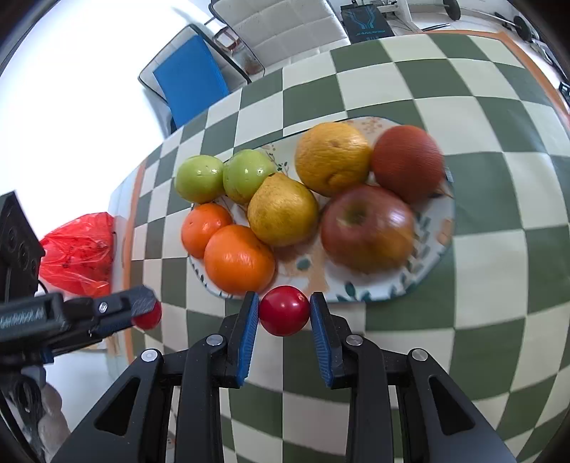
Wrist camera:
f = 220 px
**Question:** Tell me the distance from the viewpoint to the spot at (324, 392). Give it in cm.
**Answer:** 16.7

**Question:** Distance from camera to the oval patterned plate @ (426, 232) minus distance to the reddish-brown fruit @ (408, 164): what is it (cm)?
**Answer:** 2.6

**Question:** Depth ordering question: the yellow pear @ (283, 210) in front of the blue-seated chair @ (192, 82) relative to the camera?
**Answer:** Yes.

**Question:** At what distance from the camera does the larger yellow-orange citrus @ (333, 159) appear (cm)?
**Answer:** 13.5

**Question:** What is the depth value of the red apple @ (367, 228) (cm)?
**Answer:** 11.6

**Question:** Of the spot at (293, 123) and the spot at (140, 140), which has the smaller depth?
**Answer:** spot at (293, 123)

